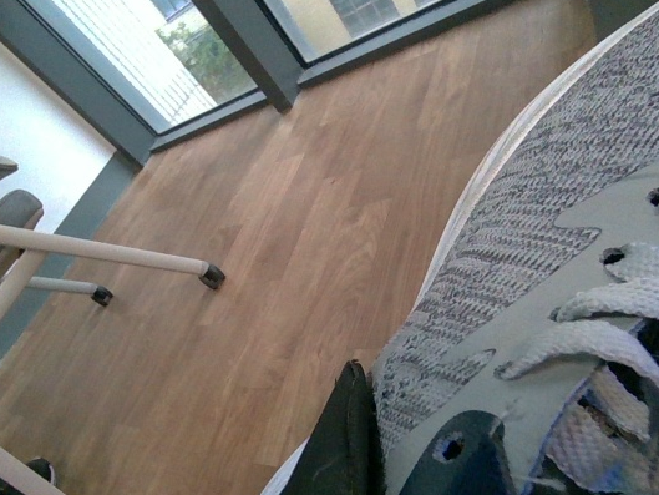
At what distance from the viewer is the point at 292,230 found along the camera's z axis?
1.082 metres

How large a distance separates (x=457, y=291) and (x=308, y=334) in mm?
768

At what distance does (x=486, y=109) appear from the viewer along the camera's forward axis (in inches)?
37.76

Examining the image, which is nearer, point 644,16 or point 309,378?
point 644,16

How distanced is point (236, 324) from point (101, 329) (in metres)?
0.528

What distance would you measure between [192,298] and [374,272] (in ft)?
1.626

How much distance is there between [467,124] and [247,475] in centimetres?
73.0

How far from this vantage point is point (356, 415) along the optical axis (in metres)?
0.076

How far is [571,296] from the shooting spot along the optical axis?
3.00 inches

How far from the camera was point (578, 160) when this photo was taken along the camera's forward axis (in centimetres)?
9.9

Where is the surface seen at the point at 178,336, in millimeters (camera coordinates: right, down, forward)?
(-329, 193, 1072)

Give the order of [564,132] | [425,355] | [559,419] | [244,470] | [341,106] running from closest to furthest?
[559,419] → [425,355] → [564,132] → [244,470] → [341,106]

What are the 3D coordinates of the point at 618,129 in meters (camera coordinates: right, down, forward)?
(0.057, -0.023, 0.099)

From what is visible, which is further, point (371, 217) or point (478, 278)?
point (371, 217)

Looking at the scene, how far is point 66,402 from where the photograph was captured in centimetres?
115.4

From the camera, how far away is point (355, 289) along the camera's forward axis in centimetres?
84.8

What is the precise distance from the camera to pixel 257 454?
731 millimetres

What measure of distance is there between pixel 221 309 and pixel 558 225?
1.005 meters

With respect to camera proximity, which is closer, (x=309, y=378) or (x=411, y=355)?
(x=411, y=355)

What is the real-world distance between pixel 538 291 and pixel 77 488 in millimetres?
1088

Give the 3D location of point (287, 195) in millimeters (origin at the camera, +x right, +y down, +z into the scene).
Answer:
(-101, -124, 1194)

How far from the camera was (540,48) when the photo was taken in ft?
3.233

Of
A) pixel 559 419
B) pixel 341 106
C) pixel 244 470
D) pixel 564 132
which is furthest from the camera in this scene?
pixel 341 106
